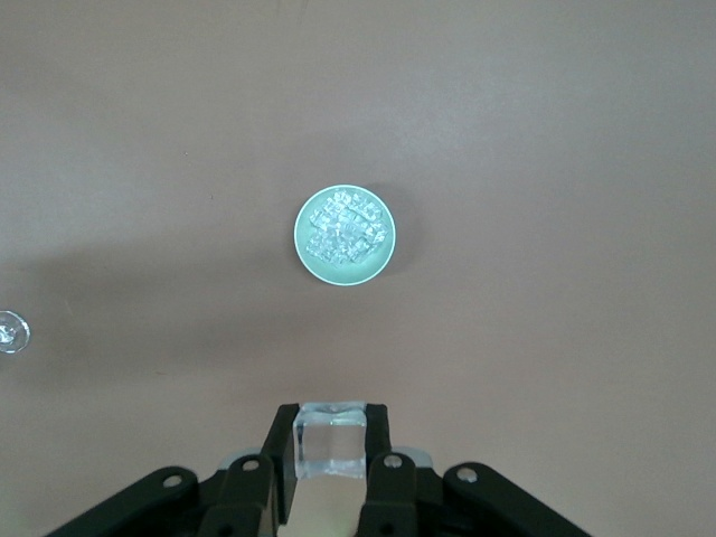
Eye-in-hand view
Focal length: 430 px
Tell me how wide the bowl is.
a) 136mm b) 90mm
a) 136mm
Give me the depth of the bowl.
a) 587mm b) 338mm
a) 587mm
